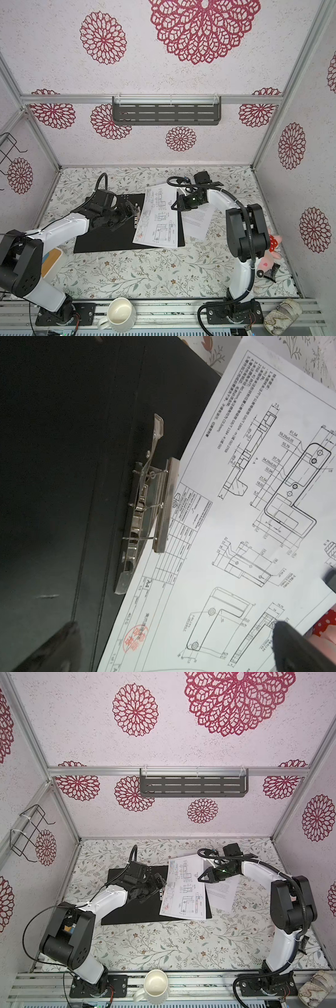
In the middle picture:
Is the folder at column 14, row 462 still farther away than 10 cm along the line the tool tip is pointing?
a: No b: Yes
a
Estimate the distance between the fingertips and the drawing sheet at column 315, row 494.
a: 7.8 cm b: 17.2 cm
b
Is it a move to the right to line the TCP up with the folder at column 14, row 462?
a: Yes b: No
b
